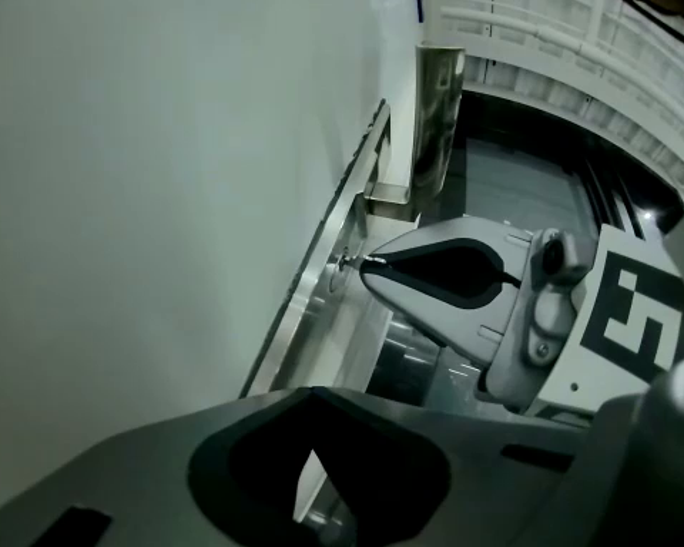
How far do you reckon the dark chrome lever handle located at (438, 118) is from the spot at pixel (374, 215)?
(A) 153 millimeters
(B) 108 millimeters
(B)
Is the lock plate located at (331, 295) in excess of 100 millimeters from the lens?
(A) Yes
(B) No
(A)
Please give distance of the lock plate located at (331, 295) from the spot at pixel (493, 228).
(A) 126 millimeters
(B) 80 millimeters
(A)
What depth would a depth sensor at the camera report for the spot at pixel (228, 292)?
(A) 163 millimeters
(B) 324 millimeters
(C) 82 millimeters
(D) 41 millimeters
(C)
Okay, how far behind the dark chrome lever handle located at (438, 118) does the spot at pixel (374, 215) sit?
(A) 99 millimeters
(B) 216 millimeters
(A)
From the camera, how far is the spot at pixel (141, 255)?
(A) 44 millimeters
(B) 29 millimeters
(A)
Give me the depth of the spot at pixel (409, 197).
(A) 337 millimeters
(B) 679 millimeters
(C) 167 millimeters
(C)
